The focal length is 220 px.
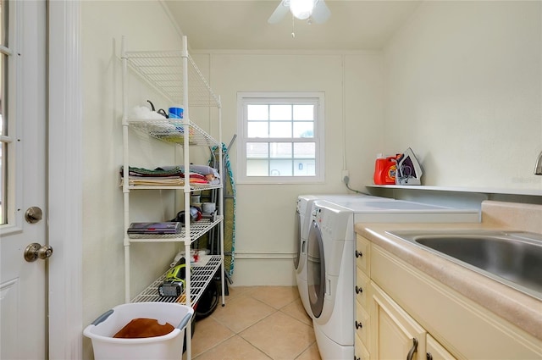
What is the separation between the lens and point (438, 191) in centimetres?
158

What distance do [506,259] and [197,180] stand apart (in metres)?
1.57

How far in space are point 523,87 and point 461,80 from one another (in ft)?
1.35

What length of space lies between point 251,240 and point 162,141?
4.41 feet

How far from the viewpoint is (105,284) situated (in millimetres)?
1121

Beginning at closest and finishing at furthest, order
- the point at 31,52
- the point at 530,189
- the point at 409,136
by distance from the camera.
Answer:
the point at 31,52, the point at 530,189, the point at 409,136

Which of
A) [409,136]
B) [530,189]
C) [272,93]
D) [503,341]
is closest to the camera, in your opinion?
[503,341]

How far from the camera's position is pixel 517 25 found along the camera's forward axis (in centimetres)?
108

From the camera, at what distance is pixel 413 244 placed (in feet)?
2.39

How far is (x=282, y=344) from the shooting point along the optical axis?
1.52 metres

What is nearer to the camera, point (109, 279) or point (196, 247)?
point (109, 279)

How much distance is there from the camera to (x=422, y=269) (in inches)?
24.4

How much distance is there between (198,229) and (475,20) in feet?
7.24

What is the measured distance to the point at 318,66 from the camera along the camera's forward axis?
7.90 ft

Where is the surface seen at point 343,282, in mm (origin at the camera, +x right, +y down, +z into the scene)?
(379, 536, 1133)

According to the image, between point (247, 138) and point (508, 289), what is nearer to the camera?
point (508, 289)

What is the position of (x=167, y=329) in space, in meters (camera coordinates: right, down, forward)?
(-0.51, 0.74, 1.06)

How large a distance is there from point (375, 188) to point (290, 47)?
1787 millimetres

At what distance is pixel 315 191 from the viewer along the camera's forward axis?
2410 mm

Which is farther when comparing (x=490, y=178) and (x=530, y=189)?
(x=490, y=178)

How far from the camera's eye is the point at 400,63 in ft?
6.86

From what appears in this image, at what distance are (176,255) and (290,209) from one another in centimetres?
121

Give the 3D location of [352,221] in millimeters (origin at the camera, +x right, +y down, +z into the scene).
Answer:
(423, 215, 1121)
